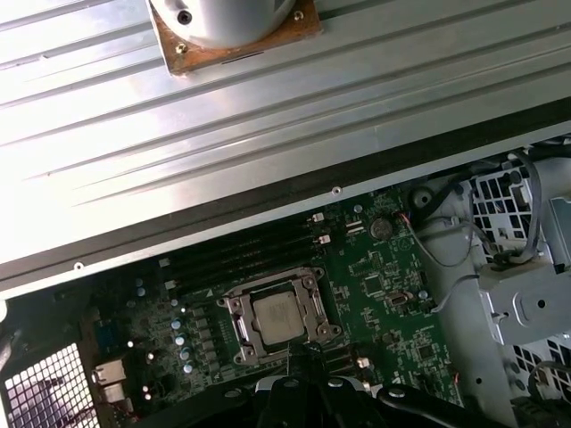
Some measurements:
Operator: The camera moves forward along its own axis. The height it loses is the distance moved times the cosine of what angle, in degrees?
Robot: 2
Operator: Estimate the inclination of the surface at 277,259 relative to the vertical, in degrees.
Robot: 88
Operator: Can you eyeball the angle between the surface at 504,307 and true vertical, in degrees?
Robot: 86
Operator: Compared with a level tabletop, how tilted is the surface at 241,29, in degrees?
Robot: 63
